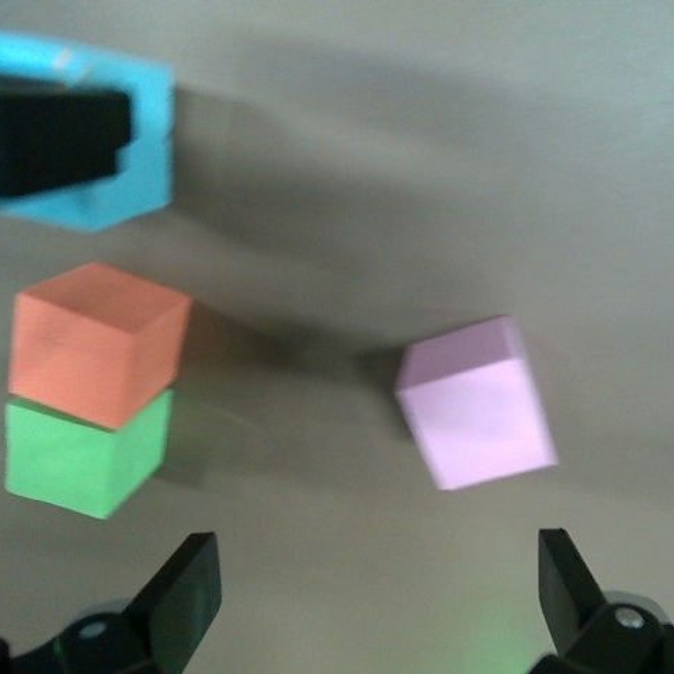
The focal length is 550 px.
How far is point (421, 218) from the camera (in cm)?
28.8
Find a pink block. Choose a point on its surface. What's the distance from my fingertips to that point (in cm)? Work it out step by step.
Where the fingertips would meet: pixel (380, 537), depth ≈ 16.4 cm
Pink block: pixel (478, 402), depth ≈ 25.9 cm
Ahead = object depth − fingertip depth = 25.9 − 16.4 = 9.5 cm
Right of the fingertips ≈ 4.0 cm
Down from the fingertips ≈ -3.0 cm
Total distance = √(ahead² + right² + down²) = √(9.5² + 4.0² + (-3.0)²) = 10.7 cm
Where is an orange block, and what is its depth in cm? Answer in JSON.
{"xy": [98, 343], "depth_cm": 26.0}
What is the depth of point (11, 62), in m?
0.210
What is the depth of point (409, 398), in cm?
26.2
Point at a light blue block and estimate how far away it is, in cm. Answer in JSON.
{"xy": [149, 155], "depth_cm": 26.5}
